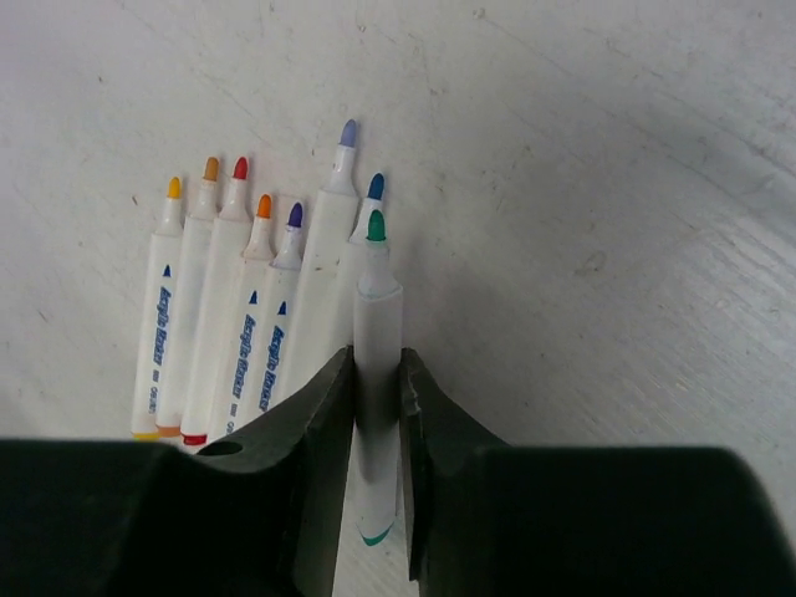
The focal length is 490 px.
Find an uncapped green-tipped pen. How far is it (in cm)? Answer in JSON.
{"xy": [377, 348], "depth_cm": 13.5}
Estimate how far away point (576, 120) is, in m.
0.12
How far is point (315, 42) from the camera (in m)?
0.14
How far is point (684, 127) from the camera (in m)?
0.11
